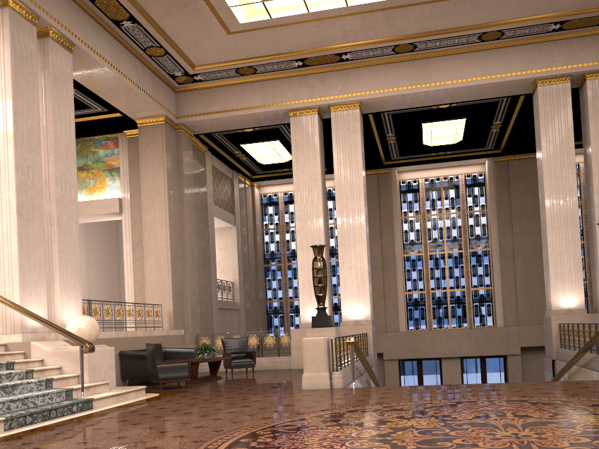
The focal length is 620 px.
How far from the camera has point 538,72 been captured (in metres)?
14.6

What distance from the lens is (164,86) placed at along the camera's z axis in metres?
15.8

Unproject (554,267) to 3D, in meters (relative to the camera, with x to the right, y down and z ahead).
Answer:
(5.73, 0.97, 13.99)

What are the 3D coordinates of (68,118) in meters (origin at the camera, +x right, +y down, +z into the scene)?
(-4.13, -1.87, 11.46)

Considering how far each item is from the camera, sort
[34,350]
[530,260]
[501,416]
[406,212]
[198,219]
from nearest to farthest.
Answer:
[501,416], [34,350], [198,219], [530,260], [406,212]

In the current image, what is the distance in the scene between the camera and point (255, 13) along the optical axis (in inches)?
517

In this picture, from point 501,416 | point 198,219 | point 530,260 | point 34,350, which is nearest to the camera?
point 501,416

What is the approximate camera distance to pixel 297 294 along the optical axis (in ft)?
74.2

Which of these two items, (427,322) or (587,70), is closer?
(587,70)

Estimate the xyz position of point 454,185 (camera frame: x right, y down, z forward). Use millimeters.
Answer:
(5379, -1321, 22049)

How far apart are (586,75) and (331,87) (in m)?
5.73

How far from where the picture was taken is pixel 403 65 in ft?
50.1

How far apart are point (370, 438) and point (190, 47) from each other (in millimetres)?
11371

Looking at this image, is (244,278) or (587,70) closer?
(587,70)

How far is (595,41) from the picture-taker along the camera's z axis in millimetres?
14428

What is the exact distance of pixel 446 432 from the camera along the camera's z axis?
515cm

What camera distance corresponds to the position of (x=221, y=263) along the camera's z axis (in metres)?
20.7

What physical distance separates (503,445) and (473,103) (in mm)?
13275

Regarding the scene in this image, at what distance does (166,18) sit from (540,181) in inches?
354

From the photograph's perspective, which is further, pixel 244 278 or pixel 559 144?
pixel 244 278

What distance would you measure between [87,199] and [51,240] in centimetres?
632

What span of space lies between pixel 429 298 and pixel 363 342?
8.71m

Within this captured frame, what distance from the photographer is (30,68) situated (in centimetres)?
1055
